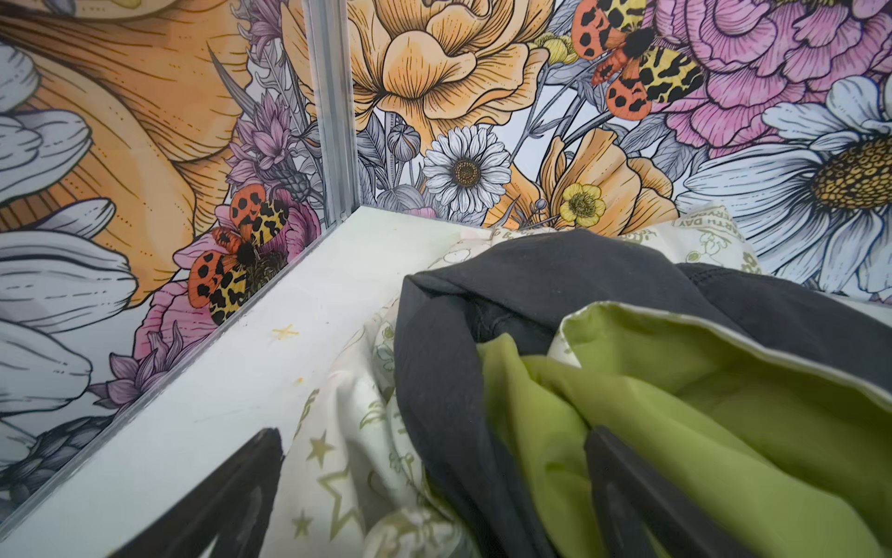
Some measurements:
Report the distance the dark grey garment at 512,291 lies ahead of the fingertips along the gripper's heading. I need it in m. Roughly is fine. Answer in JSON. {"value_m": 0.11}
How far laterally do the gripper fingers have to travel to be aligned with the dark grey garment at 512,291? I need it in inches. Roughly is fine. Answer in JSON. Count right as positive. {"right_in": 2}
